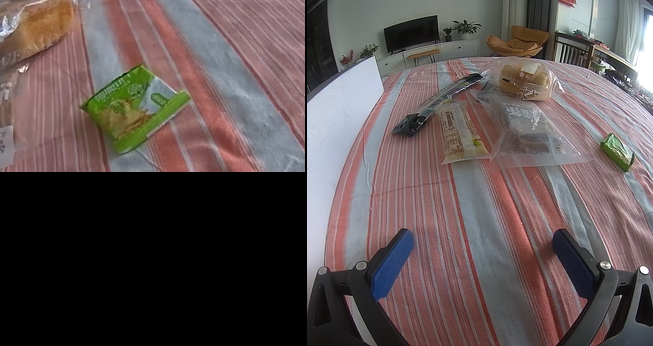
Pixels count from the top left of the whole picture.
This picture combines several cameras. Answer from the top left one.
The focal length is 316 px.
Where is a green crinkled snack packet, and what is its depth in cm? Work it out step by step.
Pixel: (134, 113)
Opposite edges: (102, 130), (164, 81)
Apparent span = √((164 - 102)² + (130 - 81)²) = 79 px
Actual span ≈ 5.2 cm
Depth = focal length × actual span / apparent span = 316 × 5.2 / 79 = 20.8 cm
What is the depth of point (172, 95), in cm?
20.3
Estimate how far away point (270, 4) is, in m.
0.256
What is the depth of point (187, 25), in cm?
26.2
